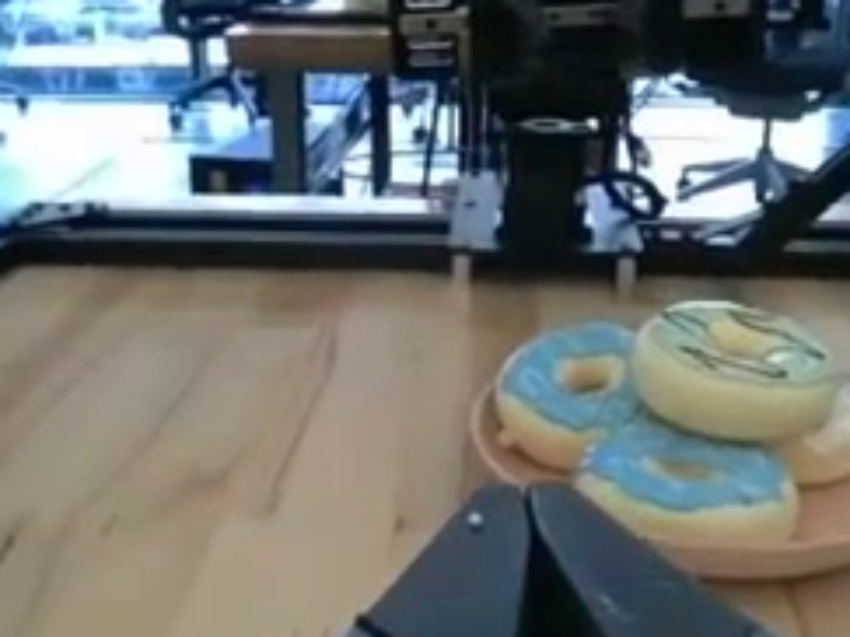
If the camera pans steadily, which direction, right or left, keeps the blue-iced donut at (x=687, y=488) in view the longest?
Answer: Right
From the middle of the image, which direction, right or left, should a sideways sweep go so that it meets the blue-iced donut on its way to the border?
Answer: Right
